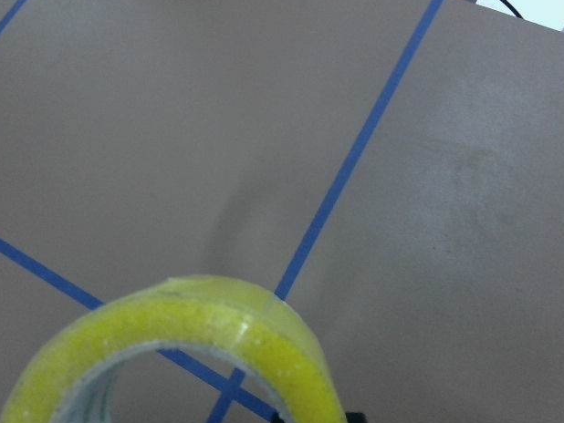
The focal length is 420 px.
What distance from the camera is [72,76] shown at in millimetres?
415

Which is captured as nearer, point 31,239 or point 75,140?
point 31,239

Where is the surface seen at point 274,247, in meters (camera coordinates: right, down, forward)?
(-0.006, 0.029, 0.344)

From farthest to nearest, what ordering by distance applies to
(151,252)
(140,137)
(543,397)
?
1. (140,137)
2. (151,252)
3. (543,397)

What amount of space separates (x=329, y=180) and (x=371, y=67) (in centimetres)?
11.6

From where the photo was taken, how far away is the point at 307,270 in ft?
1.100

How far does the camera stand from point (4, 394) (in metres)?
0.331

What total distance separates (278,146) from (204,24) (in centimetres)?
15.6

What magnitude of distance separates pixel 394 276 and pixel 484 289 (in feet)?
0.216

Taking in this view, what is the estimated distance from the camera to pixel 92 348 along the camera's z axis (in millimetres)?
108

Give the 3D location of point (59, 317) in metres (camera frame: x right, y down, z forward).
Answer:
(-0.182, 0.087, 0.345)

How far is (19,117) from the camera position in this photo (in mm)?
408

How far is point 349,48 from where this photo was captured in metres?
0.391

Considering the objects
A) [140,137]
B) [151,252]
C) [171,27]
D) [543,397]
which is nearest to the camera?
[543,397]

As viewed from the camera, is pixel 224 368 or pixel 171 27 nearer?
pixel 224 368

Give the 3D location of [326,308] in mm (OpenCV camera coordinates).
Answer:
(34, 75, 325)

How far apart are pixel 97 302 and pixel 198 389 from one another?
0.363 ft

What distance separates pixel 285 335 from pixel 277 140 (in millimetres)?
276

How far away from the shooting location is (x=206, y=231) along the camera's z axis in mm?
354

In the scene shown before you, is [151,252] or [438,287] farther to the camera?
[151,252]

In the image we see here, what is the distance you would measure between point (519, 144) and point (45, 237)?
0.412 m

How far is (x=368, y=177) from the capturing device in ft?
1.157

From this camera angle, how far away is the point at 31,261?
36.2 centimetres
